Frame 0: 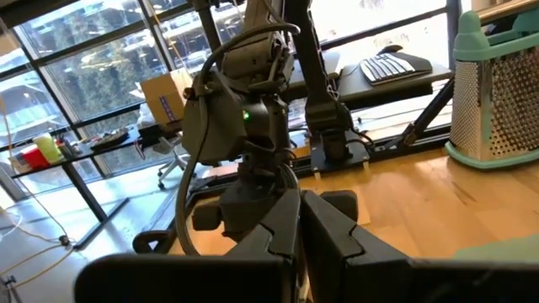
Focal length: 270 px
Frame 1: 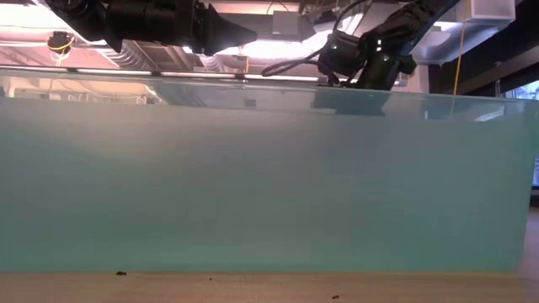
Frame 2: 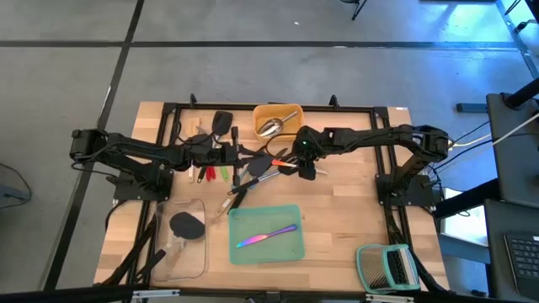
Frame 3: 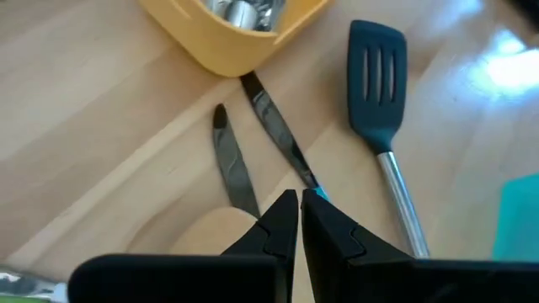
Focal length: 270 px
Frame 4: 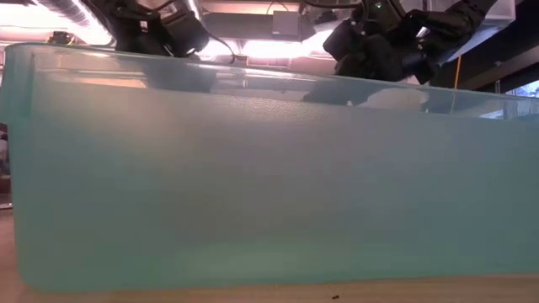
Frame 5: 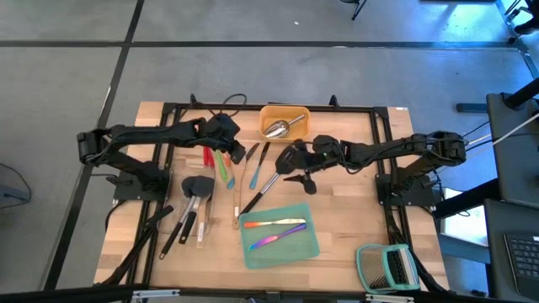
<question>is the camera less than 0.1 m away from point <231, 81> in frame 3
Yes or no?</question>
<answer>No</answer>
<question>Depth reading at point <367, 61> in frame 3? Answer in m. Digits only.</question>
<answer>0.25</answer>
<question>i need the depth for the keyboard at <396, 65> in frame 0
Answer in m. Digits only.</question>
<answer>0.99</answer>
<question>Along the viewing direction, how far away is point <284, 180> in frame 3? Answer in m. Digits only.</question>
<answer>0.23</answer>
